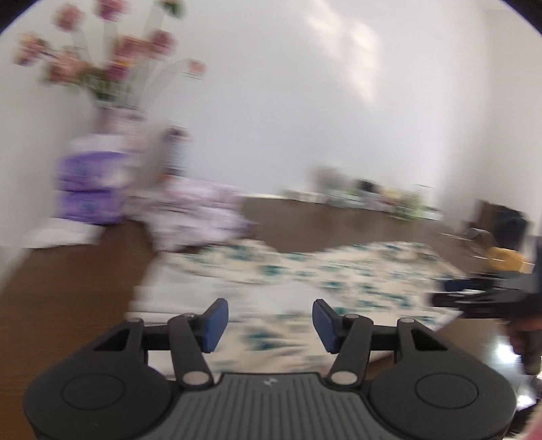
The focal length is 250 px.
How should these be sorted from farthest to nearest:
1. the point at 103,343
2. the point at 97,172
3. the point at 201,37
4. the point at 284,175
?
1. the point at 284,175
2. the point at 201,37
3. the point at 97,172
4. the point at 103,343

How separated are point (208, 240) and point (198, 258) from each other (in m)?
0.08

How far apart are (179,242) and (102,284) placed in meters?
0.15

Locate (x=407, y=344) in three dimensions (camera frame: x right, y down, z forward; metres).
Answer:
(0.047, 0.034, 0.073)

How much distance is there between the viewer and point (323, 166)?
2.772 feet

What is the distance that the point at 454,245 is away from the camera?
65.9 centimetres

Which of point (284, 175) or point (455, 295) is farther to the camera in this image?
point (284, 175)

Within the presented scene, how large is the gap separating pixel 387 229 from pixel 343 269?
1.212ft

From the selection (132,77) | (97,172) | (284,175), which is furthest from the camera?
(284,175)

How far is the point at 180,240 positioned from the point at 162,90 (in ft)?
1.50

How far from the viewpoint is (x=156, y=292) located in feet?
0.91

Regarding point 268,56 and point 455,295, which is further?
point 268,56

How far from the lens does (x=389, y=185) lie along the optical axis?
100.1 cm

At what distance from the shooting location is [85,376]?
4.9cm

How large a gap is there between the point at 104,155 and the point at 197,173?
0.33 m

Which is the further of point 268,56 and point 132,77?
point 268,56

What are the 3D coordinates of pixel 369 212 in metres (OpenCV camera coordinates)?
(0.339, -0.111, 0.818)

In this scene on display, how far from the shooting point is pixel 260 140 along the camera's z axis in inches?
28.42

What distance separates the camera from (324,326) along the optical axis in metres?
0.11

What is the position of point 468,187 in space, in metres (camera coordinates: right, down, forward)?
(1.364, -0.401, 1.312)

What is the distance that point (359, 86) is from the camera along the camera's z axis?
74.8 centimetres

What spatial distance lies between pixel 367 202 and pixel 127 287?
33.17 inches

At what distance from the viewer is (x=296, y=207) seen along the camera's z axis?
2.402ft
